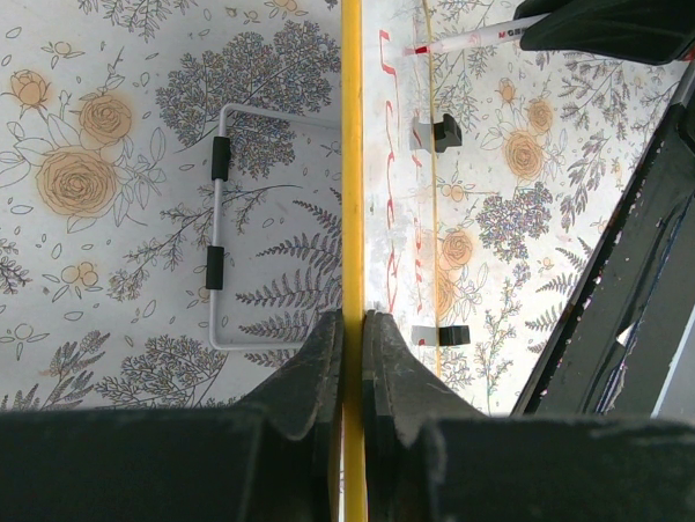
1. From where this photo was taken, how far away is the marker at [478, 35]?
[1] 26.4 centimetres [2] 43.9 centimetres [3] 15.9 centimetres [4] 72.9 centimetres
[1] 26.4 centimetres
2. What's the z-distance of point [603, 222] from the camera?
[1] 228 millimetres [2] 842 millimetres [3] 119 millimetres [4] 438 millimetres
[4] 438 millimetres
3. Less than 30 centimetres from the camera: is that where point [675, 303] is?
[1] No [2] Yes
[1] No
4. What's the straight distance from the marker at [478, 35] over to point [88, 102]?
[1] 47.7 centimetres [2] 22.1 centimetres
[2] 22.1 centimetres
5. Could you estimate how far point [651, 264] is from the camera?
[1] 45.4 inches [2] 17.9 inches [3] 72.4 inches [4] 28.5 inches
[2] 17.9 inches
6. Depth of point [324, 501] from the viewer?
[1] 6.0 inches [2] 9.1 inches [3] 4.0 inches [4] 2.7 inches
[4] 2.7 inches
